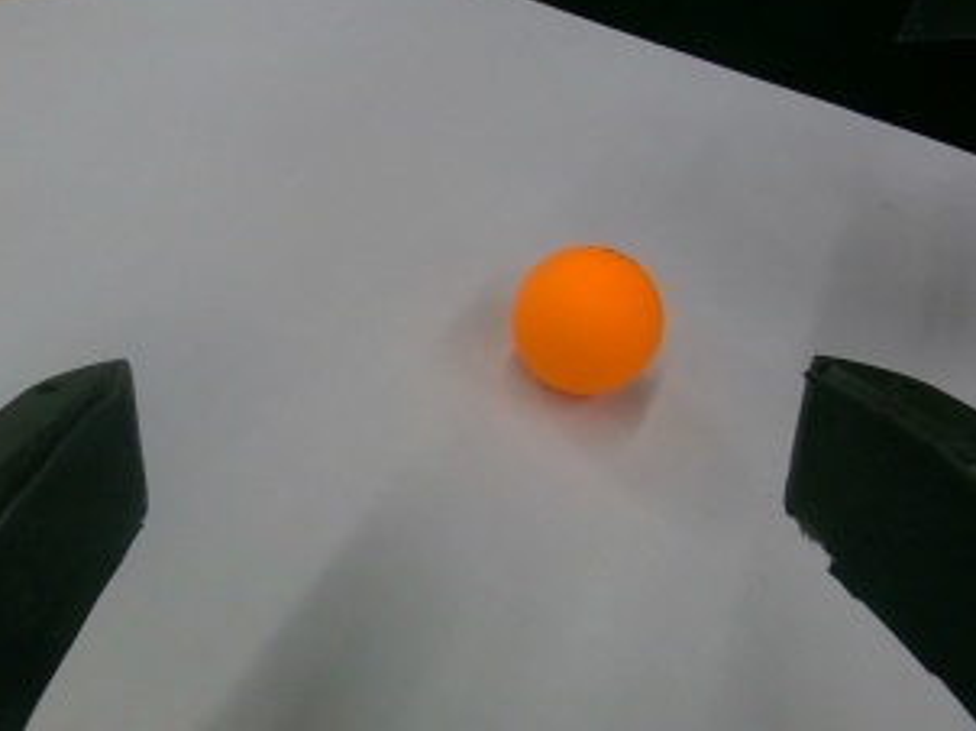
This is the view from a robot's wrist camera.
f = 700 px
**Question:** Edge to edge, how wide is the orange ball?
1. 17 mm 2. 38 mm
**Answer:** 2

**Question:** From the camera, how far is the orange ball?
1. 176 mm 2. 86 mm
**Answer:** 1

